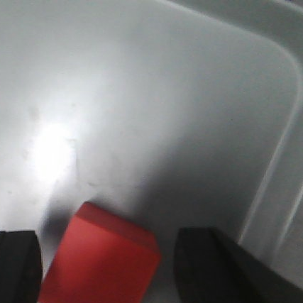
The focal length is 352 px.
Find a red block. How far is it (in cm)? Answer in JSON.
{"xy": [100, 276], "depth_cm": 13.0}
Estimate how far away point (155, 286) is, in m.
0.166
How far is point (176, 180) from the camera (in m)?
0.166
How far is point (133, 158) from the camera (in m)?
0.167
